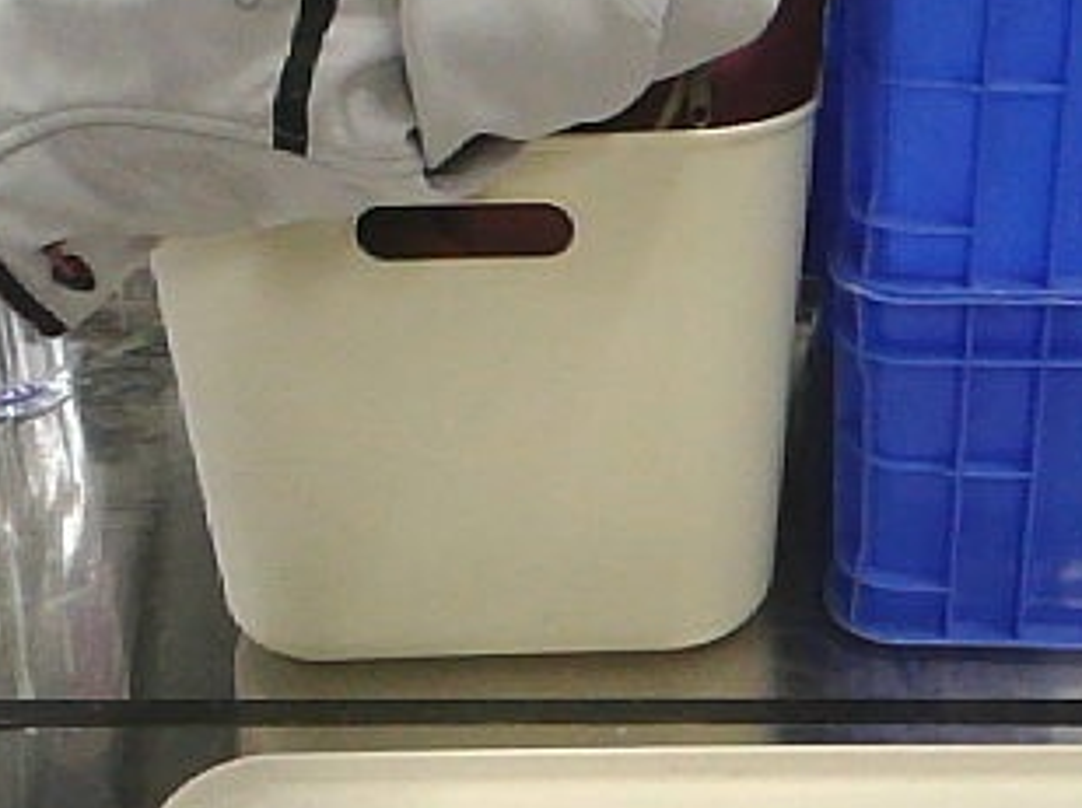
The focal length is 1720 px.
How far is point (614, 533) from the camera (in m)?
0.672
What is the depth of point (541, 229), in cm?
61.9
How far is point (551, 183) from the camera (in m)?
0.605
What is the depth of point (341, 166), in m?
0.502
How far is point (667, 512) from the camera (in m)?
0.669
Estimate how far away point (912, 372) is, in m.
0.660
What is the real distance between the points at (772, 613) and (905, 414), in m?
0.116
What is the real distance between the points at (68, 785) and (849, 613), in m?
0.310
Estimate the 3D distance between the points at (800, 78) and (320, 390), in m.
0.211
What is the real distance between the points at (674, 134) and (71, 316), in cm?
20.9
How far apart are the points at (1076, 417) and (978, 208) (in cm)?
9.7
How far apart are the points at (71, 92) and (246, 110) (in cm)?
5.4
